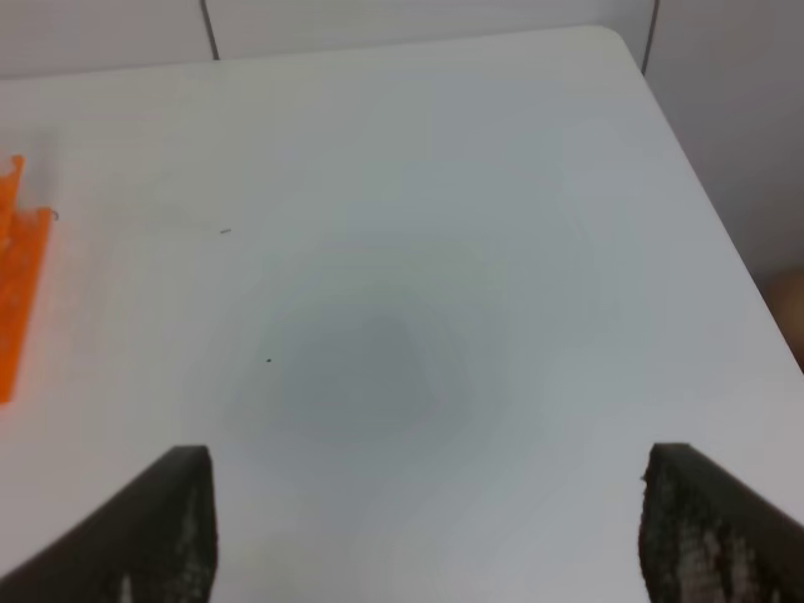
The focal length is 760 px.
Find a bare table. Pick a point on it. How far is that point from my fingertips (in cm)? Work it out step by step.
Where the fingertips would meet: at (420, 493), depth ≈ 12.0 cm
Bare table: at (415, 251), depth ≈ 52.3 cm
Forward = object depth - fingertip depth = 52.3 - 12.0 = 40.3 cm
Right of the fingertips ≈ 0.5 cm
Down from the fingertips ≈ -6.5 cm
Total distance = √(forward² + right² + down²) = √(40.3² + 0.5² + (-6.5)²) = 40.8 cm
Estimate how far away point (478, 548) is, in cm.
38.4
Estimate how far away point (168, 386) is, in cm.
45.7
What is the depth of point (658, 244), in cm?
52.0
